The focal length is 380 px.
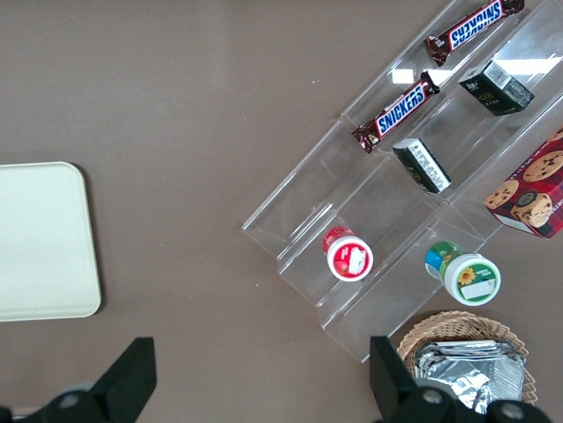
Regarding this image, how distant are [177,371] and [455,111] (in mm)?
622

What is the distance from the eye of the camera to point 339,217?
59.6 centimetres

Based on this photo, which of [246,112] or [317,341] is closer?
[246,112]

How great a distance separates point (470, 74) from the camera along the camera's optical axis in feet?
1.505

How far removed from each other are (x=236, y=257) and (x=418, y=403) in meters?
0.538

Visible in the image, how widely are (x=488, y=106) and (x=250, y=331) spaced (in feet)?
1.623

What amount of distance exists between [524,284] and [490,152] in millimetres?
230

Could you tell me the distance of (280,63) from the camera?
57.0 centimetres

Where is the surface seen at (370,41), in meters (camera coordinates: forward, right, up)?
(0.562, 0.133, 0.254)

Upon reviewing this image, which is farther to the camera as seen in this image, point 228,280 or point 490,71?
point 228,280

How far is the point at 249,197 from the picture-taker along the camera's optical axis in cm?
60.7

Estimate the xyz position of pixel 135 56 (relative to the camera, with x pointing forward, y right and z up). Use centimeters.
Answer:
(57.7, -22.1, 23.4)

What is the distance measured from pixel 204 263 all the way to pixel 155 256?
83 mm

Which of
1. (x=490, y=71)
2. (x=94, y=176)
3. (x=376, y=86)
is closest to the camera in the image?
(x=490, y=71)

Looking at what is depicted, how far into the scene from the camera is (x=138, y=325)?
2.128ft

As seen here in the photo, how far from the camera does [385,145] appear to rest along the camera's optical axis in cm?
56.9

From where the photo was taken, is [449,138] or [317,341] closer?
[449,138]

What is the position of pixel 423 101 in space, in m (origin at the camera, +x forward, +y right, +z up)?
(0.508, 0.193, 0.150)

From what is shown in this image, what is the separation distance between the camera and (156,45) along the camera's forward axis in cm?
57.3

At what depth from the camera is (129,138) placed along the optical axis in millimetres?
598

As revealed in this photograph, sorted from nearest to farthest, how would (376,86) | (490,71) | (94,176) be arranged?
(490,71) → (376,86) → (94,176)

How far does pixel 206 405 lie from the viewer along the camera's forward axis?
26.26 inches

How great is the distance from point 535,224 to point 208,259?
0.456 m
